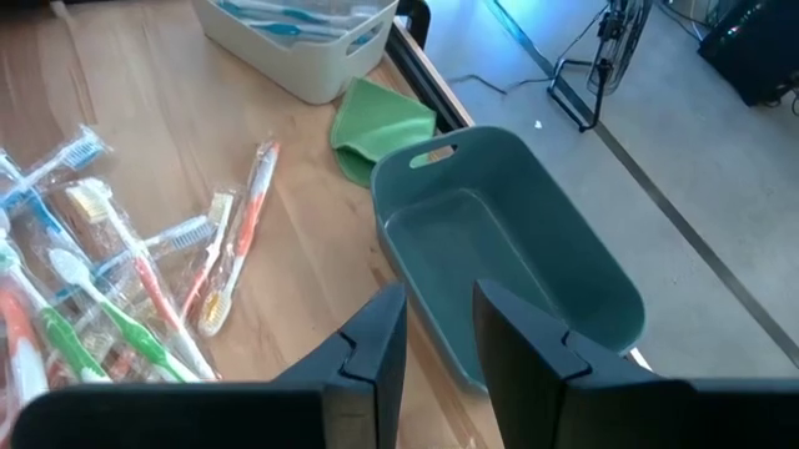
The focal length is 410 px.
Distance between end-effector fingertips and the teal bin seen at [478, 218]?
a. 11.1 cm b. 17.8 cm c. 28.6 cm
Answer: c. 28.6 cm
Distance between end-effector fingertips and the green-handled toothbrush seen at [70, 268]?
a. 52.8 cm b. 99.6 cm c. 28.0 cm
Answer: c. 28.0 cm
